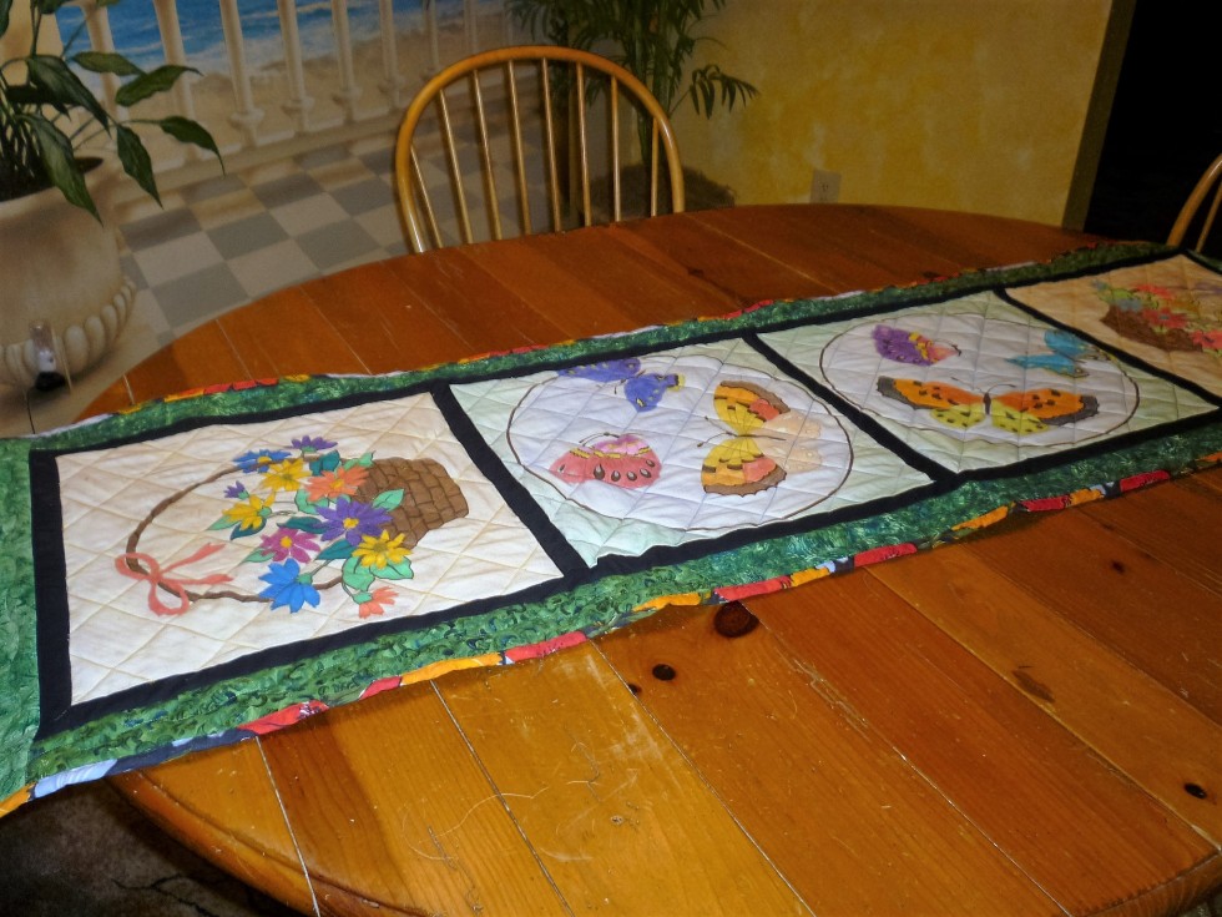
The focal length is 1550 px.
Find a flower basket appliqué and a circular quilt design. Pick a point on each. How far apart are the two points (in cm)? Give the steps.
Flower basket appliqué: at (307, 527), depth ≈ 100.7 cm
Circular quilt design: at (680, 443), depth ≈ 109.9 cm
Offset across the image ≈ 25.2 cm
Depth offset = 109.9 − 100.7 = 9.2 cm
Straight-line distance = √(offset across the image² + depth offset²) = √(25.2² + 9.2²) = 26.8 cm
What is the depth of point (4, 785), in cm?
84.0
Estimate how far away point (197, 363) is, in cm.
119.7
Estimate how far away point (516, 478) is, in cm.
105.3
